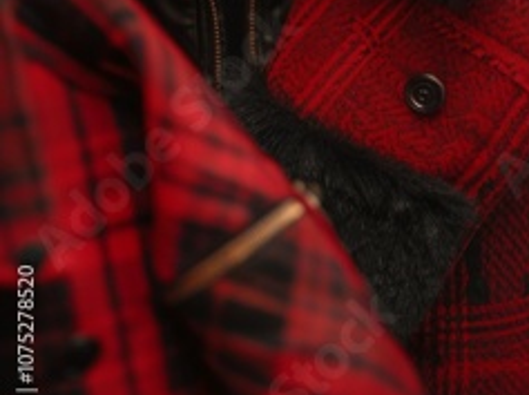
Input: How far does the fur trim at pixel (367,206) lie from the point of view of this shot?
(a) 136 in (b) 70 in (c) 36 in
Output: (c)
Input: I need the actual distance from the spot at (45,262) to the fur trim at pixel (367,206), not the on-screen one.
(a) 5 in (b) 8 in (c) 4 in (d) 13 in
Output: (b)
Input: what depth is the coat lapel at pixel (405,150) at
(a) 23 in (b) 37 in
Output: (b)
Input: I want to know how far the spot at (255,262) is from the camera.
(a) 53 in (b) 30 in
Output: (b)
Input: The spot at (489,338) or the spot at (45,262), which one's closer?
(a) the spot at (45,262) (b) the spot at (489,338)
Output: (a)
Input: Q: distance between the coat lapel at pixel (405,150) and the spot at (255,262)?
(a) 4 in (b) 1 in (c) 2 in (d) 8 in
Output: (d)
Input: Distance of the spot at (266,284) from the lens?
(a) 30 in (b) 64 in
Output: (a)
